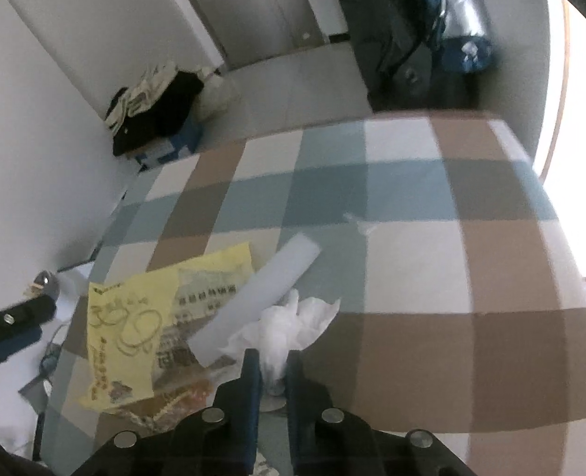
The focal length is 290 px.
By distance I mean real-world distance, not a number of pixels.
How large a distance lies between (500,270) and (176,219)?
0.872 ft

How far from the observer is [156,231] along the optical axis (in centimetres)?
26.2

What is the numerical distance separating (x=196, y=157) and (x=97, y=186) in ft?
3.328

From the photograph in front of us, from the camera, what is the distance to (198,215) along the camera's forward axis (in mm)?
252

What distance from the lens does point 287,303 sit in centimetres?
15.4

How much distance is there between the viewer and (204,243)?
22.6 centimetres

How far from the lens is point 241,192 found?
25.0 centimetres

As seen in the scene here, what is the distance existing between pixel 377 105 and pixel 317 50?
1886mm

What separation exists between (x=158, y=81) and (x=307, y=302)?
4.154ft

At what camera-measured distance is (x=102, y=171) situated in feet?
3.441

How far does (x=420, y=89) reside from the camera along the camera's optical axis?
0.316 metres

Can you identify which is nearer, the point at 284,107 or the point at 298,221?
the point at 298,221

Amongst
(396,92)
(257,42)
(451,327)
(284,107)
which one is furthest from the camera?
(257,42)

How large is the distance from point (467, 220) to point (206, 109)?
147.8 cm

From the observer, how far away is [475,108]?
1.066 ft

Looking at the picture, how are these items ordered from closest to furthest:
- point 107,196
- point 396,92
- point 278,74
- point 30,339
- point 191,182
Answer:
point 30,339 < point 191,182 < point 396,92 < point 107,196 < point 278,74

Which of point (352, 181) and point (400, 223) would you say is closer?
point (400, 223)

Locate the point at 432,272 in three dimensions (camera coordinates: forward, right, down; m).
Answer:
(0.152, 0.081, 0.018)

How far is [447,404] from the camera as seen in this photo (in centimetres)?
10.7

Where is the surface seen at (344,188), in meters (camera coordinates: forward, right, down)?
(0.213, 0.038, -0.038)

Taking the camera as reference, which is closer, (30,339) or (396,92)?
(30,339)

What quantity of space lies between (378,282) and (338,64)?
179.1cm

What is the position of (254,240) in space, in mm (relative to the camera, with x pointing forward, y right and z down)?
(210, -28, 2)
